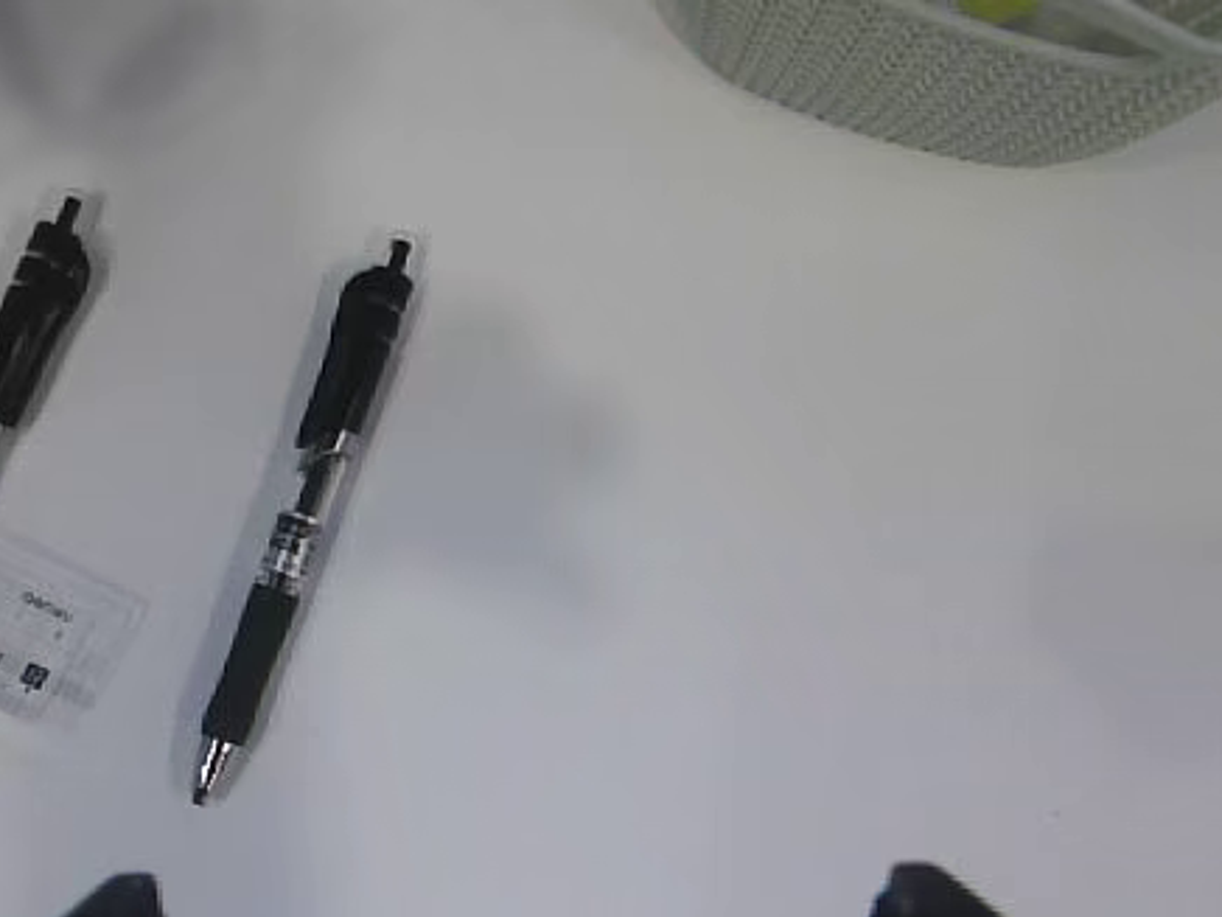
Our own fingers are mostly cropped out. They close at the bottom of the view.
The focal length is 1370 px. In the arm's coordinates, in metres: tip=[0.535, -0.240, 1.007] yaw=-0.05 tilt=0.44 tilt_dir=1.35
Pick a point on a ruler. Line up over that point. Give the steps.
Ruler: at (26, 632)
Spot straight below the gripper: (422, 732)
Gap right in the image ~ -0.093 m
Gap up in the image ~ 0.024 m
Image right, in the arm's axes = (cos(yaw), sin(yaw)) = (cos(-0.05), sin(-0.05)) = (0.999, -0.050)
Image up, in the arm's axes = (-sin(yaw), cos(yaw)) = (0.050, 0.999)
Move = gap right * image right + gap up * image up = -0.093 * (0.999, -0.050) + 0.024 * (0.050, 0.999) = (-0.092, 0.029) m
Target = tip + move = (0.535, -0.240) + (-0.092, 0.029) = (0.443, -0.211) m
Length of the move = sqrt((-0.092)**2 + 0.029**2) = 0.096 m
Lined up to begin with (within 0.02 m)? 0.096 >= 0.02, so no
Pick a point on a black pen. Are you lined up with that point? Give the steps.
Black pen: at (374, 301)
Spot straight below the gripper: (422, 732)
Gap right in the image ~ -0.012 m
Gap up in the image ~ 0.106 m
Image right, in the arm's axes = (cos(yaw), sin(yaw)) = (cos(-0.05), sin(-0.05)) = (0.999, -0.050)
Image up, in the arm's axes = (-sin(yaw), cos(yaw)) = (0.050, 0.999)
Move = gap right * image right + gap up * image up = -0.012 * (0.999, -0.050) + 0.106 * (0.050, 0.999) = (-0.007, 0.106) m
Target = tip + move = (0.535, -0.240) + (-0.007, 0.106) = (0.528, -0.134) m
Length of the move = sqrt((-0.007)**2 + 0.106**2) = 0.106 m
Lined up (within 0.02 m)? 0.106 >= 0.02, so no
